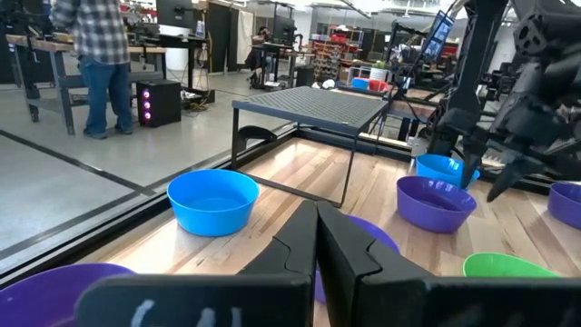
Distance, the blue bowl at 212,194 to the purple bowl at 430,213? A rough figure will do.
About 31 cm
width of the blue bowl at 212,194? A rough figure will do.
About 10 cm
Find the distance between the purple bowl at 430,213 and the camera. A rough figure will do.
About 41 cm
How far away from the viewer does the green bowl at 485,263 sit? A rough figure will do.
About 32 cm
